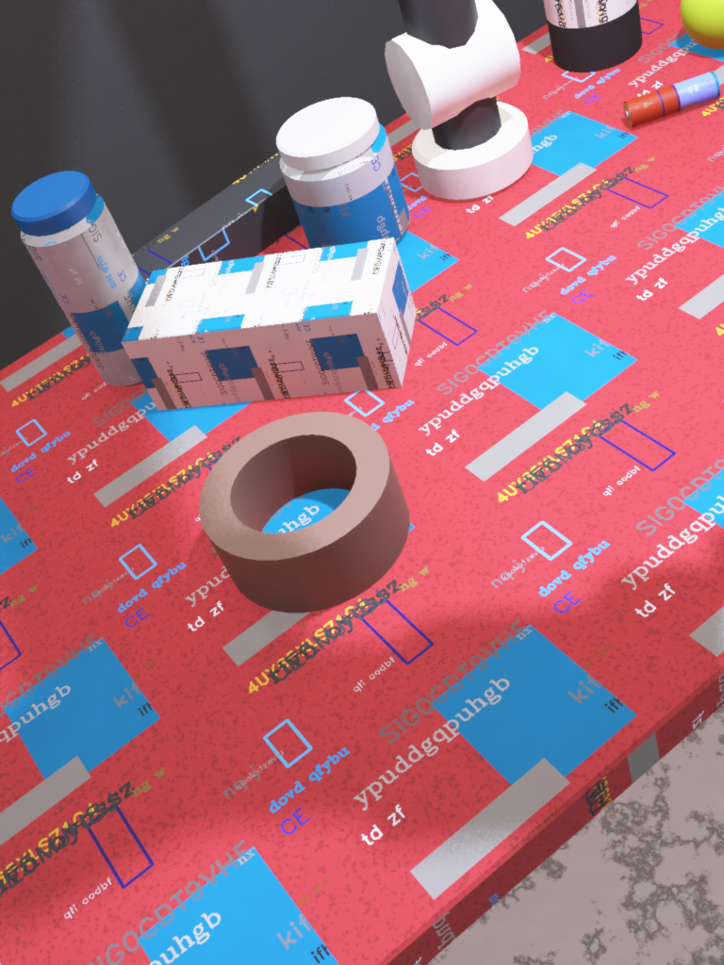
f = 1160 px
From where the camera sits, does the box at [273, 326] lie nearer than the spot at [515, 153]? yes
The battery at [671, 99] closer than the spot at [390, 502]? no
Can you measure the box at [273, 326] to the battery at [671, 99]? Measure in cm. 37.7
